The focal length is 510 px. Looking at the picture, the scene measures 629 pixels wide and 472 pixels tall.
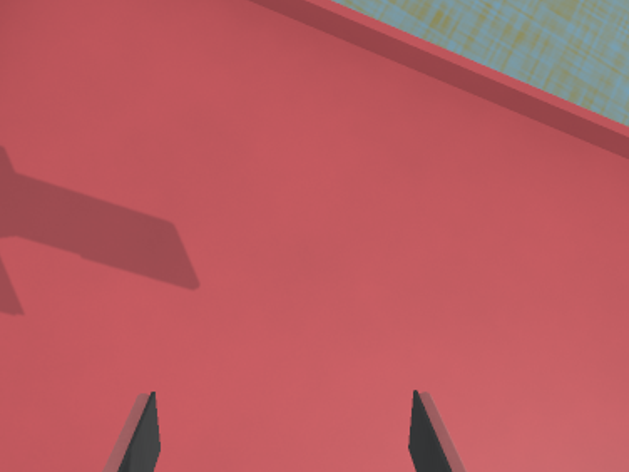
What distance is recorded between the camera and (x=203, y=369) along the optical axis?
0.163m

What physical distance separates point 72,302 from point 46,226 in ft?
0.085

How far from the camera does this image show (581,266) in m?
0.198

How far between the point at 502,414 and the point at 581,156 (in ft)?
0.338

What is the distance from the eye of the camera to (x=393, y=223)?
0.185 meters

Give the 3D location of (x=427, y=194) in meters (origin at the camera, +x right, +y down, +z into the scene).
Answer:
(0.041, -0.015, 0.190)

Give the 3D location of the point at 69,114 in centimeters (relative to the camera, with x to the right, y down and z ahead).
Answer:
(-8.2, -4.0, 16.9)

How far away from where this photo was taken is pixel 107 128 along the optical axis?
17.1 cm

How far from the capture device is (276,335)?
170mm

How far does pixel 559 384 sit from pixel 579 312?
2.8cm

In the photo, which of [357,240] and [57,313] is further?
[357,240]

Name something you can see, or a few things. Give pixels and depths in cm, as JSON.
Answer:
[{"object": "tray", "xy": [265, 288], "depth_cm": 17.2}]

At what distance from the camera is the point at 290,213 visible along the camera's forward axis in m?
0.178

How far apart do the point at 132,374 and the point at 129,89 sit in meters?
0.095

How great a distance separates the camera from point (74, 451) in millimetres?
151

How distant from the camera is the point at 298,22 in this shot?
0.192 m
